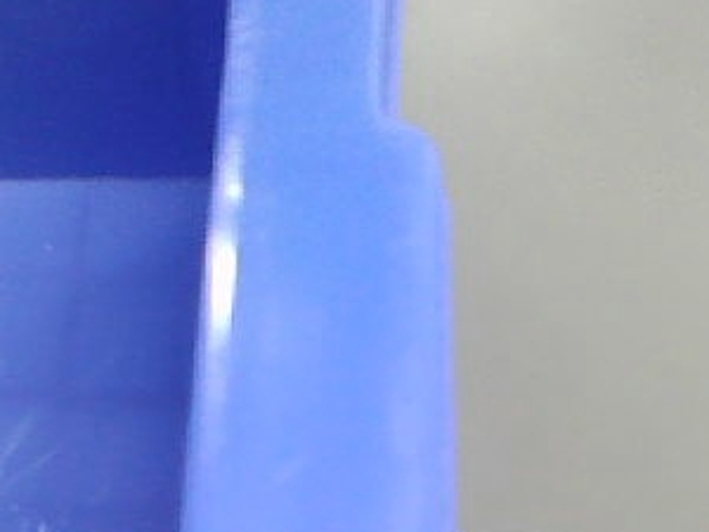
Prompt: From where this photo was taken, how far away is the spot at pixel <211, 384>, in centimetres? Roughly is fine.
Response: 11 centimetres

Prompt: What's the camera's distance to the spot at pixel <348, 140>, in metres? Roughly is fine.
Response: 0.11 metres

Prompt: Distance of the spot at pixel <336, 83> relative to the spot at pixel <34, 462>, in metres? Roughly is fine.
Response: 0.19 metres

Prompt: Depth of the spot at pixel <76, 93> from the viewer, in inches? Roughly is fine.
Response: 11 inches

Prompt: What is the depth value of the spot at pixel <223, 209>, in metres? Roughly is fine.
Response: 0.12 metres

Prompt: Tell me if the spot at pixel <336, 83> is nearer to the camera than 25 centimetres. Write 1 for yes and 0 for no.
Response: 1

